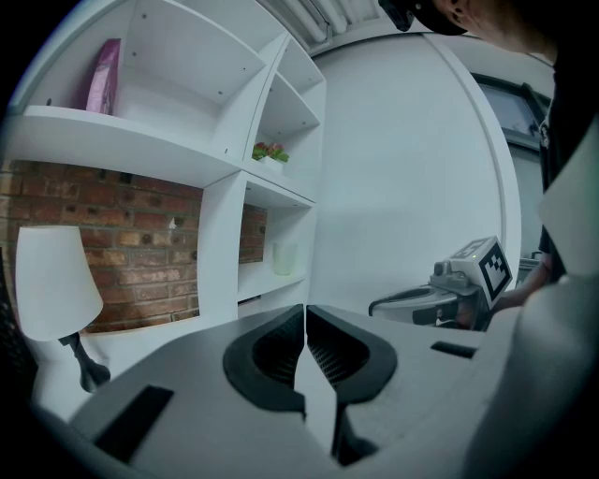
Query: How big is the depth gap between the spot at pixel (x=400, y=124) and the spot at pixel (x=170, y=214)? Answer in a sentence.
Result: The spot at pixel (x=400, y=124) sits deeper in the scene than the spot at pixel (x=170, y=214), by 9.3 centimeters.
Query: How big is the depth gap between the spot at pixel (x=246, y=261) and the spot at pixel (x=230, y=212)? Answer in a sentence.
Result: The spot at pixel (x=246, y=261) sits deeper in the scene than the spot at pixel (x=230, y=212), by 38.1 centimeters.
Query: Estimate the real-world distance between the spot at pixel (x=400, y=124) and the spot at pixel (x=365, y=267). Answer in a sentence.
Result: The actual distance between the spot at pixel (x=400, y=124) and the spot at pixel (x=365, y=267) is close to 64.9 centimeters.
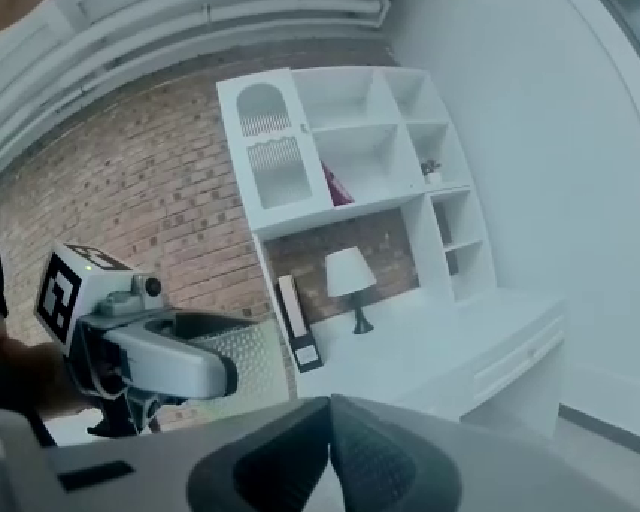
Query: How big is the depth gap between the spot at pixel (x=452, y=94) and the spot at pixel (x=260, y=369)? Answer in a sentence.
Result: The spot at pixel (x=452, y=94) sits deeper in the scene than the spot at pixel (x=260, y=369), by 84.9 centimeters.
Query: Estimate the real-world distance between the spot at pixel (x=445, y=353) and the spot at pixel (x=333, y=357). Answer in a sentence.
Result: The actual distance between the spot at pixel (x=445, y=353) and the spot at pixel (x=333, y=357) is close to 38.2 centimeters.
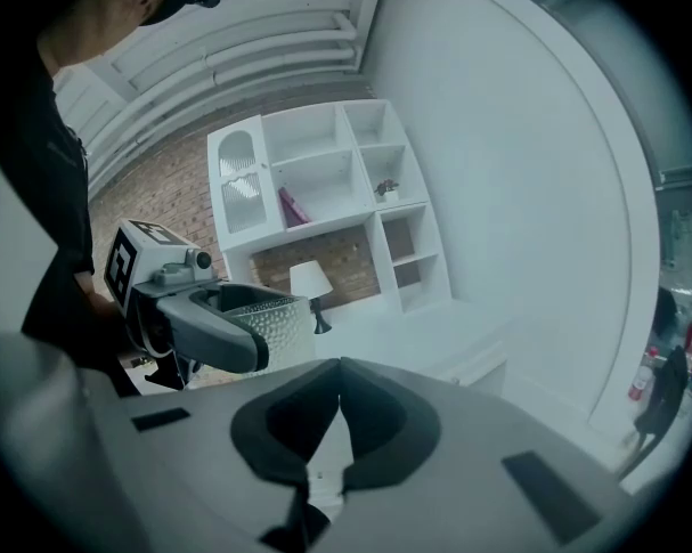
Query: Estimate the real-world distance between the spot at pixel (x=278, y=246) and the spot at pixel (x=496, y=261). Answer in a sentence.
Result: The actual distance between the spot at pixel (x=278, y=246) and the spot at pixel (x=496, y=261) is close to 113.9 centimeters.
